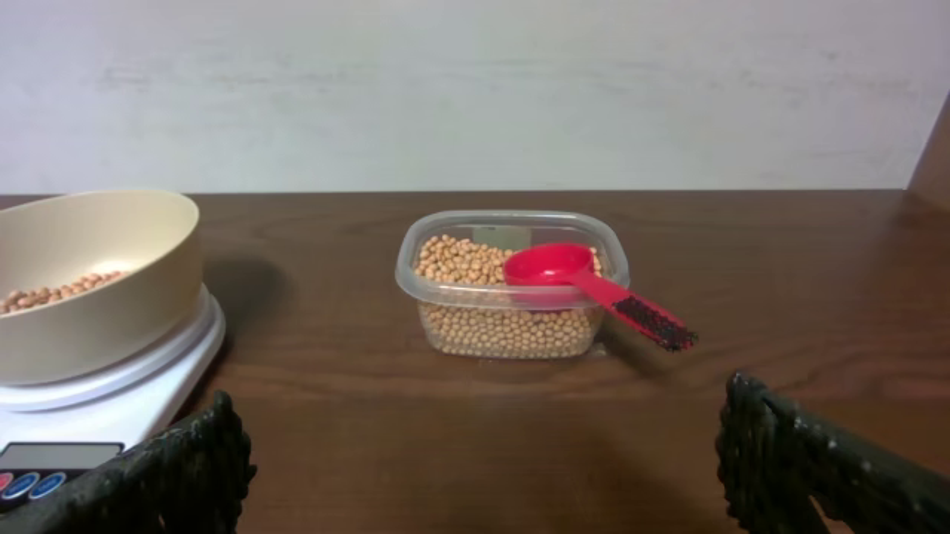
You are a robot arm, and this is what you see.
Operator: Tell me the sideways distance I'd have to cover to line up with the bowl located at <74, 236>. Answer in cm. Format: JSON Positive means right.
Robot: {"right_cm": -30.2}
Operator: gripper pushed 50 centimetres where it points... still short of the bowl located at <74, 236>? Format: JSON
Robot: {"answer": false}
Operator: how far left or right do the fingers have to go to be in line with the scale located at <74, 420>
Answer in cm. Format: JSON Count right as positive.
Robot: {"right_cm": -23.2}
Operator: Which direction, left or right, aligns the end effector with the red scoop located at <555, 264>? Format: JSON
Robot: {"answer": "right"}
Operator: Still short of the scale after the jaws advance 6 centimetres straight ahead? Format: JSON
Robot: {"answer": true}
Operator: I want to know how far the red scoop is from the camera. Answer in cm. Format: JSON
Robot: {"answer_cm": 34.8}
